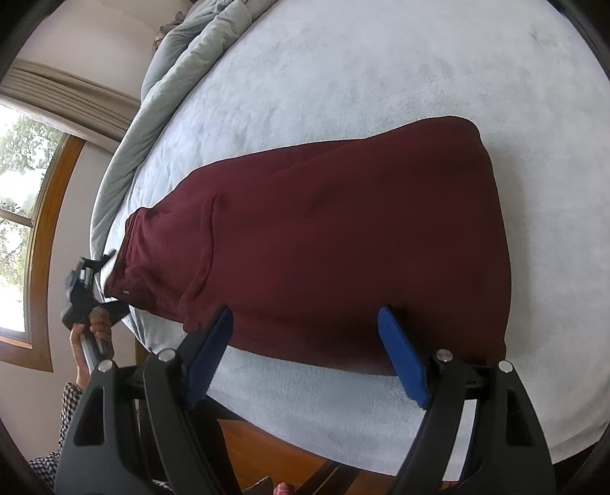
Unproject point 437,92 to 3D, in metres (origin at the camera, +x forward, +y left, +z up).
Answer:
(0.154, -0.125, 0.150)

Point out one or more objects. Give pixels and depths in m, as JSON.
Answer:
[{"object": "maroon pants", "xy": [343, 236], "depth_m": 0.167}, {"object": "pale bed cover", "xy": [381, 76], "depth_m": 0.194}]

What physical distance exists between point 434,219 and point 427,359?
96mm

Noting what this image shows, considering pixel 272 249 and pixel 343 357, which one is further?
pixel 272 249

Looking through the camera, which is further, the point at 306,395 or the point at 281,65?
the point at 281,65

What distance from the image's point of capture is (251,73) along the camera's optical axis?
0.368 metres

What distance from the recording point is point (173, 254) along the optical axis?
28.6 cm

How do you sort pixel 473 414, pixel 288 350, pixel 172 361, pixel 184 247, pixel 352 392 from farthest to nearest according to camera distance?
1. pixel 184 247
2. pixel 288 350
3. pixel 352 392
4. pixel 473 414
5. pixel 172 361

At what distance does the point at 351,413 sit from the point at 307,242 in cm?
14.0

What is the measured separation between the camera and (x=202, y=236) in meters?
0.259

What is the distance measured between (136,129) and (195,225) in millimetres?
617

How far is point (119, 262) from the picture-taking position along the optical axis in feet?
1.278

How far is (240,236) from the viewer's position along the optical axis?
0.228 meters

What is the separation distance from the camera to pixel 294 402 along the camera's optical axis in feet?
0.570

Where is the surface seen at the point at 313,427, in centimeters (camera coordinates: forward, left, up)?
(15.8, -0.9, -14.8)

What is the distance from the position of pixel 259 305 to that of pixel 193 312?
0.107 metres

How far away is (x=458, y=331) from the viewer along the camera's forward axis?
0.113m

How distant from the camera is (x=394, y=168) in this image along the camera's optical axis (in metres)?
0.155
